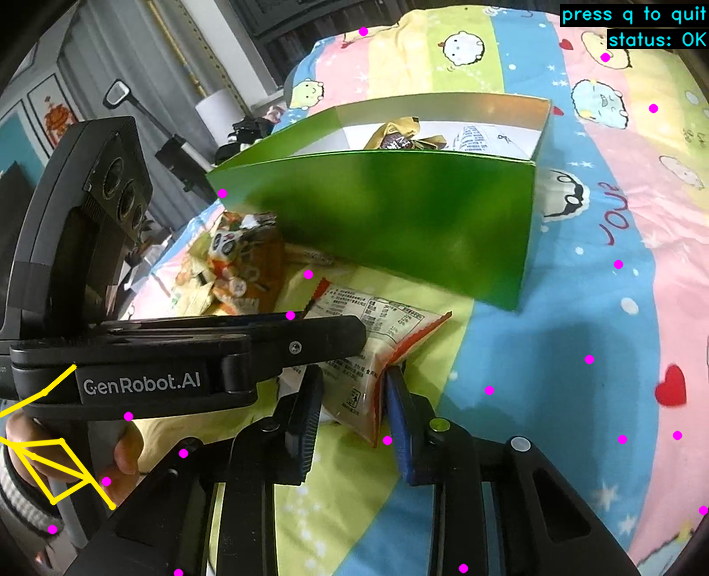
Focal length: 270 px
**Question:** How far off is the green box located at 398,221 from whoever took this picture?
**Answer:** 12.2 cm.

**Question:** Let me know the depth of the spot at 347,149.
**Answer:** 33.6 cm.

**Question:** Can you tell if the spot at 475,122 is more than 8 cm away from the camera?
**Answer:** Yes.

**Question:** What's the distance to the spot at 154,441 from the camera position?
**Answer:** 14.4 cm.

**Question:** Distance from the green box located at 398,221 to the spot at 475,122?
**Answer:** 18.4 cm.

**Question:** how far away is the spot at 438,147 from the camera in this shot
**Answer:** 21.2 cm.

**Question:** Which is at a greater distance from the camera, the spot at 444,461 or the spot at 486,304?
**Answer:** The spot at 486,304.

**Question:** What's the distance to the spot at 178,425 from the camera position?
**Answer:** 14.9 cm.

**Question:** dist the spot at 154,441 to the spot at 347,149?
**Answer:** 39.4 cm.

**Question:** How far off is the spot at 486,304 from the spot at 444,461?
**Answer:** 9.2 cm.

